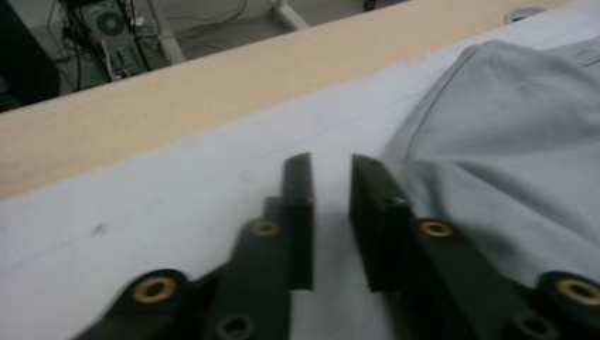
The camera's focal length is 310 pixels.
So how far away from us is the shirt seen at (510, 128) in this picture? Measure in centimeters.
11.7
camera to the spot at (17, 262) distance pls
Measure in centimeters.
10.1
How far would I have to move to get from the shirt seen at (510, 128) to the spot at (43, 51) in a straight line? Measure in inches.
63.4
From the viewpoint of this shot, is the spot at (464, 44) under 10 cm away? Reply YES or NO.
NO
